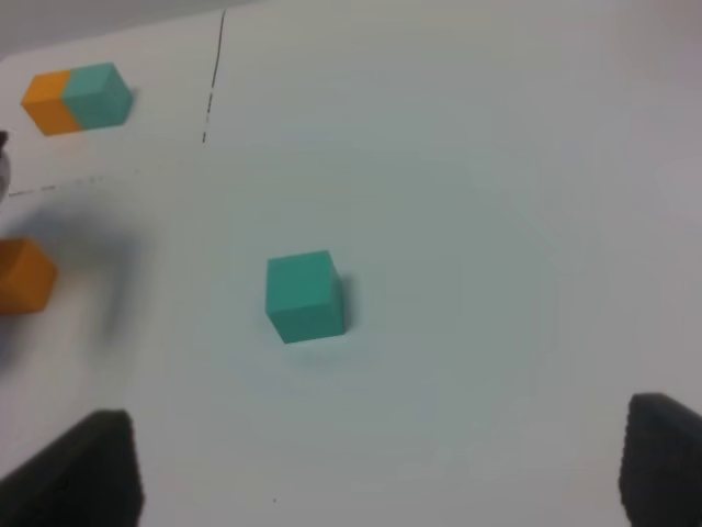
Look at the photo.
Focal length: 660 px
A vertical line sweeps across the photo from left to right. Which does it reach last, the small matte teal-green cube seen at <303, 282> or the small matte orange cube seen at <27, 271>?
the small matte teal-green cube
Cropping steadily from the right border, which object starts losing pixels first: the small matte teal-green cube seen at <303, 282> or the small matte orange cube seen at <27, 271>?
the small matte teal-green cube
